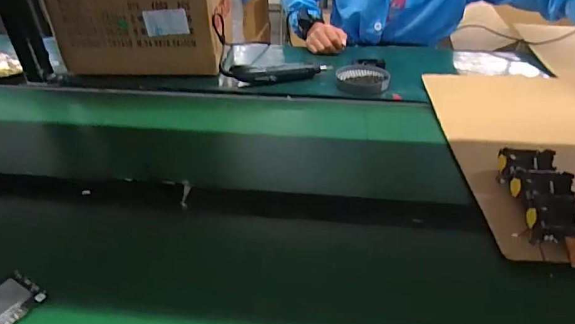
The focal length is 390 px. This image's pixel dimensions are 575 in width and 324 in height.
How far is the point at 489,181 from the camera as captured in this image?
56.8 cm

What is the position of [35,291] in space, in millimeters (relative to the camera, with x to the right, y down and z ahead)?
(-277, 142, 432)

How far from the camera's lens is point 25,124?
2.454 feet

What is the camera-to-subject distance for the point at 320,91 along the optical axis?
870 millimetres

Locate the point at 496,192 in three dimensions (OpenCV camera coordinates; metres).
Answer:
(0.291, 0.042, 0.542)

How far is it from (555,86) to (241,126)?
672 mm

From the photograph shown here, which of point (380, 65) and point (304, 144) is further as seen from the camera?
point (380, 65)

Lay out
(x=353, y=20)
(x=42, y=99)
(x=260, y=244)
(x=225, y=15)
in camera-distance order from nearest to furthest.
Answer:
(x=260, y=244) < (x=42, y=99) < (x=225, y=15) < (x=353, y=20)

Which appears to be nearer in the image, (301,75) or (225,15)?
(301,75)

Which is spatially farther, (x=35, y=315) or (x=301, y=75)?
(x=301, y=75)

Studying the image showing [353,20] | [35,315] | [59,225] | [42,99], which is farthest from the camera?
[353,20]

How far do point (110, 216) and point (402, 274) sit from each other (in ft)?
1.539

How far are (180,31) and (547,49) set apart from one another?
0.936 meters

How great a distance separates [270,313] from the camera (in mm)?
642

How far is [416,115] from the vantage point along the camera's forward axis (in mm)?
739

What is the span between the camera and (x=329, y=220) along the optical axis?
68.2 centimetres

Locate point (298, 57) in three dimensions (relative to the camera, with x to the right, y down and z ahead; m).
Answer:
(0.031, -0.285, 1.072)

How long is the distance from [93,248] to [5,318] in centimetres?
16.5

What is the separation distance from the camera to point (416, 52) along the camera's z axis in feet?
4.036

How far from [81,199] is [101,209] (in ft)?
0.098

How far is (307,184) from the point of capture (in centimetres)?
69.0

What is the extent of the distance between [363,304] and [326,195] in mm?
192

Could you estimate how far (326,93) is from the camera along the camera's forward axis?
0.867 meters
